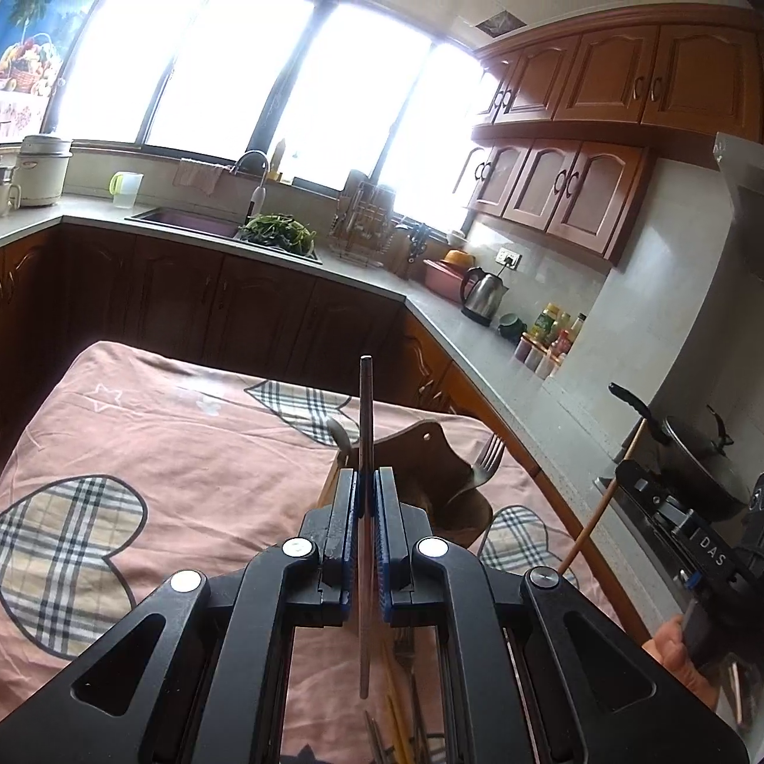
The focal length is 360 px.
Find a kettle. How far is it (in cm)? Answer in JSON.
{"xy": [488, 290], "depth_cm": 149.0}
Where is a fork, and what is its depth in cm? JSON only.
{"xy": [485, 465], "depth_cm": 34.2}
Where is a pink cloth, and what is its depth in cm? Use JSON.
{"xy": [227, 481], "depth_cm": 39.4}
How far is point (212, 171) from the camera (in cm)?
140.3
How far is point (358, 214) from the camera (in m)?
1.542
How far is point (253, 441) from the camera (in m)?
0.470
